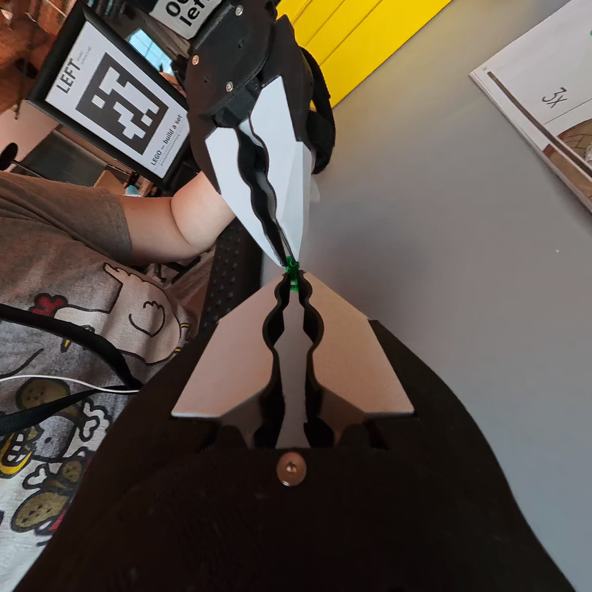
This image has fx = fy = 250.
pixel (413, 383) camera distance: 2.8 inches.
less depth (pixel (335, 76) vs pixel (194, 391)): Pixel (194, 391).
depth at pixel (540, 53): 6.6 inches.
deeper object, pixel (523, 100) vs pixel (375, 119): Pixel (375, 119).
